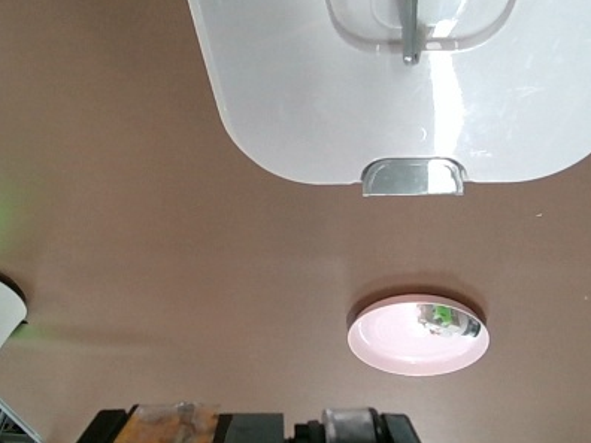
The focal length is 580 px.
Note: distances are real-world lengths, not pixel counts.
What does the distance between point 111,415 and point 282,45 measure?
21.8cm

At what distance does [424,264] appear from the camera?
0.670m

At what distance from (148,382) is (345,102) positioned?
0.778 metres

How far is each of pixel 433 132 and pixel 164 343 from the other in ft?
2.112

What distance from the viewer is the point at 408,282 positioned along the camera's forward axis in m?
0.697

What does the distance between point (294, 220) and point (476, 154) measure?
12.15 inches

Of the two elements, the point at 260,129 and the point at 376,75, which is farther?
the point at 260,129

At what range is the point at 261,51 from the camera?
12.32 inches

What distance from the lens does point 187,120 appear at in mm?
549

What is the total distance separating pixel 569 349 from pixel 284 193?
0.458 meters

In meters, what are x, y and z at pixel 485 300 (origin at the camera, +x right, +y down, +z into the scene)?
(0.234, 0.097, 0.709)

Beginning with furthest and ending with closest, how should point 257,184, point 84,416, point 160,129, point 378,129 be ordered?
point 84,416, point 257,184, point 160,129, point 378,129

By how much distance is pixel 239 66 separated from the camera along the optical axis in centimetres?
32.2

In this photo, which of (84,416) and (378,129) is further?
(84,416)

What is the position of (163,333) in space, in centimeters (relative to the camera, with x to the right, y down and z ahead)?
(-19.5, 16.5, 84.7)

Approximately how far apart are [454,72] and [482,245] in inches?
14.28

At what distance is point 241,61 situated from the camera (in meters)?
0.319

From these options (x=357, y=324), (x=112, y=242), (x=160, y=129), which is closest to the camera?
(x=160, y=129)

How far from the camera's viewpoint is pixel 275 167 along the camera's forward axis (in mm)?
374

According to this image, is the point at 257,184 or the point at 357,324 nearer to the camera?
the point at 257,184

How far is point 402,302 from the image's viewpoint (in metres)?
0.708

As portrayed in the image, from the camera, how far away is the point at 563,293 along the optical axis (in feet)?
2.244

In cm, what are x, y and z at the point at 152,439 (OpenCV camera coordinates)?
(-3.5, 5.3, 13.8)
